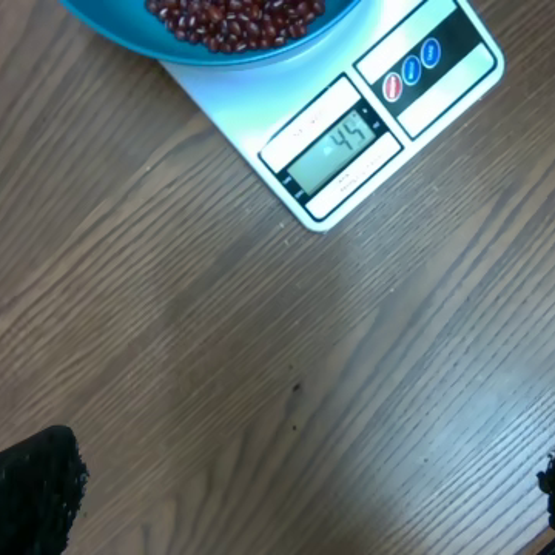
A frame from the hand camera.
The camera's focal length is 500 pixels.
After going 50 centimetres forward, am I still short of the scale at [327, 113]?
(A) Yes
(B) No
(B)
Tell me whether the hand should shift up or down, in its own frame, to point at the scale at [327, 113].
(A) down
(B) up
(B)
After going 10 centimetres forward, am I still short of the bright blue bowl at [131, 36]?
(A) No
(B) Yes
(B)
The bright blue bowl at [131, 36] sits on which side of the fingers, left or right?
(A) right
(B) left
(B)
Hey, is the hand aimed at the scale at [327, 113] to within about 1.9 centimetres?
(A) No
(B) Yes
(A)
